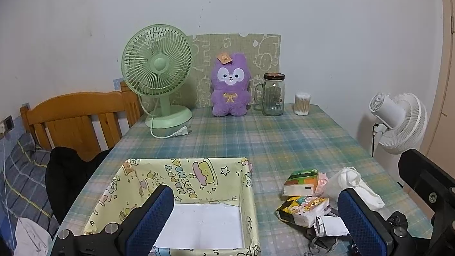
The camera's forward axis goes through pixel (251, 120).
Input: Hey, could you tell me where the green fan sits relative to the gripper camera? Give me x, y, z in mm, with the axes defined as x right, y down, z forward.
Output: (-262, -189, 460)
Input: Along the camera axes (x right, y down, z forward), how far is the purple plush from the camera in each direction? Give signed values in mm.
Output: (-83, -174, 646)
